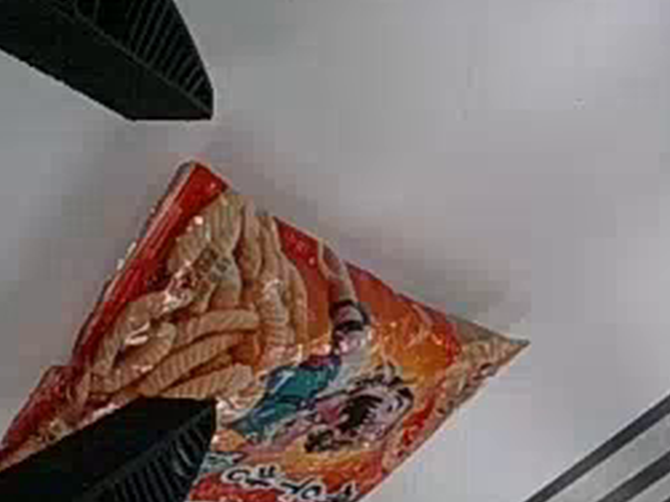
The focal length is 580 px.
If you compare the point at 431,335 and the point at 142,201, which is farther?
the point at 431,335

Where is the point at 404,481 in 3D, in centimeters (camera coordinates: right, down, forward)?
(5.6, 18.7, 46.3)

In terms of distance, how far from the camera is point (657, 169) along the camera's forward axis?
12.61 inches

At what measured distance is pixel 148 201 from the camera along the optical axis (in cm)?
24.8

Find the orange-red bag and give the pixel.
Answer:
[289, 353]

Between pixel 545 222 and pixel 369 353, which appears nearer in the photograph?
pixel 369 353

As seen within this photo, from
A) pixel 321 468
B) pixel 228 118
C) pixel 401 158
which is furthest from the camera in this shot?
pixel 321 468

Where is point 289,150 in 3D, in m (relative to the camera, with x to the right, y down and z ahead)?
(-0.018, -0.042, 0.247)

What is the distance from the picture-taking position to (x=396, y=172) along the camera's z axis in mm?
269

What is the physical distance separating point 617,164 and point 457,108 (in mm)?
117

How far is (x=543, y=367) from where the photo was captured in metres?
0.421

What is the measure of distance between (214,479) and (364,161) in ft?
0.555

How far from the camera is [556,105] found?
269 millimetres

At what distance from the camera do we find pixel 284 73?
225 millimetres

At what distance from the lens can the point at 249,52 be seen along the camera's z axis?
0.711 feet

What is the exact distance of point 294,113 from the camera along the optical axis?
23.7 cm

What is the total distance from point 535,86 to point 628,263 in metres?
0.177
